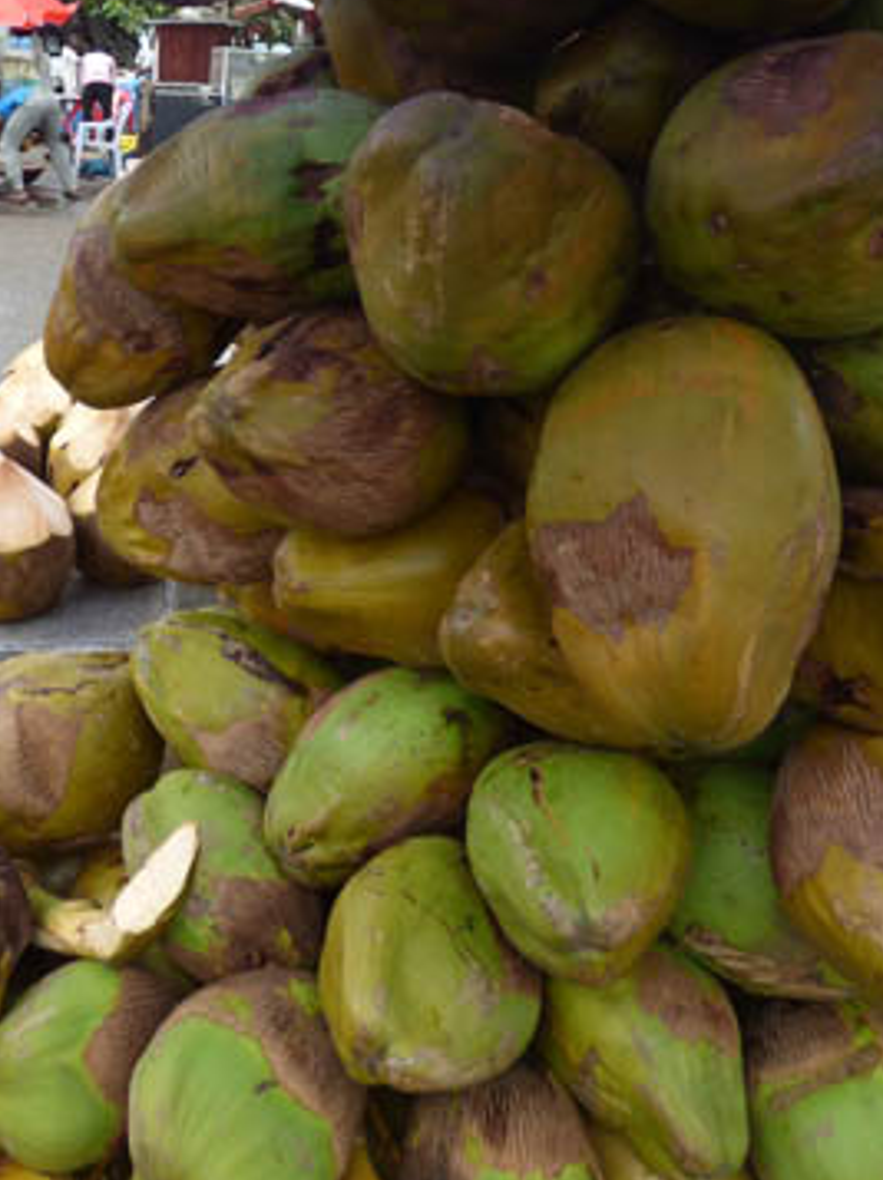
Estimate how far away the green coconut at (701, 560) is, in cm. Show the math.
Edges: (687, 316), (687, 752)
Physical size ~ 27.2 cm
Size in pixels = 752 - 316 = 436 px
Focal length ~ 1280 px
Distance = focal length * physical size / size in pixels = 1280 * 27.2 / 436 = 79.9 cm
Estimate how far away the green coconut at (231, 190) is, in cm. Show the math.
Edges: (116, 258), (381, 107)
Physical size ~ 23.9 cm
Size in pixels = sqrt((381 - 116)**2 + (258 - 107)**2) = 305 px
Distance = focal length * physical size / size in pixels = 1280 * 23.9 / 305 = 100.3 cm
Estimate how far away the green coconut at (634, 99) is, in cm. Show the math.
Edges: (662, 16), (578, 139)
Physical size ~ 10.9 cm
Size in pixels = sqrt((662 - 578)**2 + (139 - 16)**2) = 149 px
Distance = focal length * physical size / size in pixels = 1280 * 10.9 / 149 = 93.6 cm
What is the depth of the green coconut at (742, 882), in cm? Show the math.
Edges: (695, 767), (778, 998)
Physical size ~ 18.1 cm
Size in pixels = sqrt((778 - 695)**2 + (998 - 767)**2) = 245 px
Distance = focal length * physical size / size in pixels = 1280 * 18.1 / 245 = 94.6 cm
